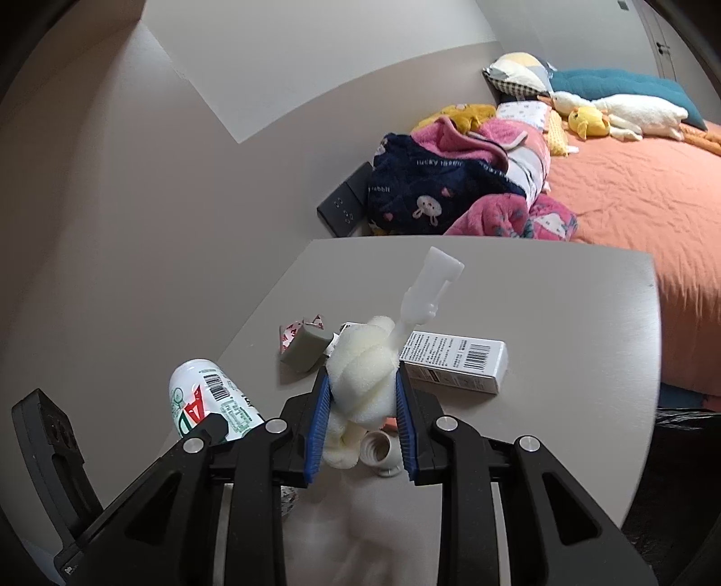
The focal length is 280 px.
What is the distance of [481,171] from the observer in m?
0.37

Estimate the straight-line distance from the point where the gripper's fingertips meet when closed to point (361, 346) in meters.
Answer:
0.02

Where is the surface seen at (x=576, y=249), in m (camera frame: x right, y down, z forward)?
(0.197, -0.049, 0.194)

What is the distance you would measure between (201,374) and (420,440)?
0.19 meters

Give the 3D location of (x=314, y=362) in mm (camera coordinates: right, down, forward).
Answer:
(-47, 58, 265)

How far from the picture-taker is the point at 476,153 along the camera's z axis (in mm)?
380

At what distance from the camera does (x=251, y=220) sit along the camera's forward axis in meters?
0.40

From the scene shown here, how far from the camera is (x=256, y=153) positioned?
14.87 inches

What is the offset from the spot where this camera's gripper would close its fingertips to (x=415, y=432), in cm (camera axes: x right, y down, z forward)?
(1.5, 0.2, -5.4)

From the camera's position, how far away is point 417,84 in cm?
62.7

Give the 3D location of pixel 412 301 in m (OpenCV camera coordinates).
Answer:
(0.019, -0.001, 0.106)

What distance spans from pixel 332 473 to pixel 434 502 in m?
0.08

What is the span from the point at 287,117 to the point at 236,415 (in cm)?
46.9

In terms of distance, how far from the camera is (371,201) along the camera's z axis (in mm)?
507

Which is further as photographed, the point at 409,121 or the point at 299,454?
the point at 409,121

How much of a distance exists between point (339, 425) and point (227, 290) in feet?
1.13

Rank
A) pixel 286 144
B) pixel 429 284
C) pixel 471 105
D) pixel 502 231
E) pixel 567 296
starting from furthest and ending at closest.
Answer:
1. pixel 471 105
2. pixel 286 144
3. pixel 502 231
4. pixel 567 296
5. pixel 429 284

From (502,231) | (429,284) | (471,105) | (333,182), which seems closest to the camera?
(429,284)

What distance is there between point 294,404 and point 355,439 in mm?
50

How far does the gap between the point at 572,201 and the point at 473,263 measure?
2.054ft

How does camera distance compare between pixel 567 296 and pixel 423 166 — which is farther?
pixel 423 166

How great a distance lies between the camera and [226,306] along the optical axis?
0.39 meters

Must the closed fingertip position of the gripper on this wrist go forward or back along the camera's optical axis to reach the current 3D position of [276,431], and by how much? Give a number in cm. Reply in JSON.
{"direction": "back", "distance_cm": 5.6}

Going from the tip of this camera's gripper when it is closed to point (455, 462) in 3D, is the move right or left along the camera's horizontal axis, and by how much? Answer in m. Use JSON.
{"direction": "right", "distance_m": 0.023}

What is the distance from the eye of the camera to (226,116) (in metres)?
0.32

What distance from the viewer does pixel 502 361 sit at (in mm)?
159

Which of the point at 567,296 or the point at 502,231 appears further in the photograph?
the point at 502,231
